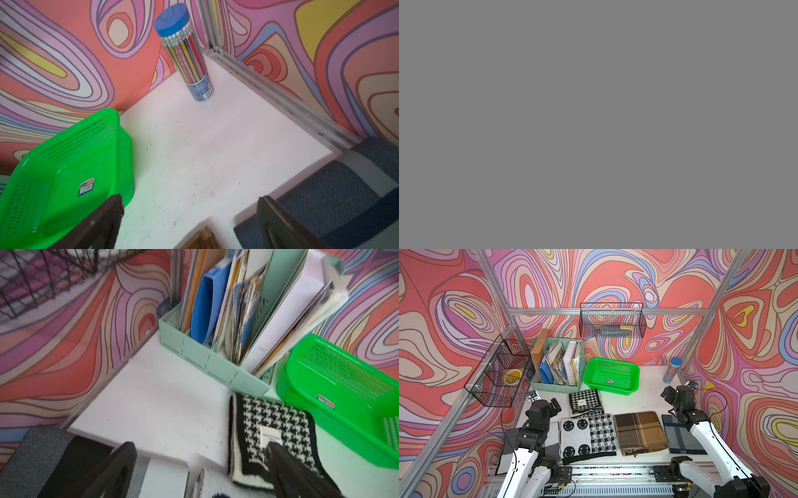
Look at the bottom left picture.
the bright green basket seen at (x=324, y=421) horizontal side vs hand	Right.
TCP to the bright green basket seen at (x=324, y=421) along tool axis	20 cm.
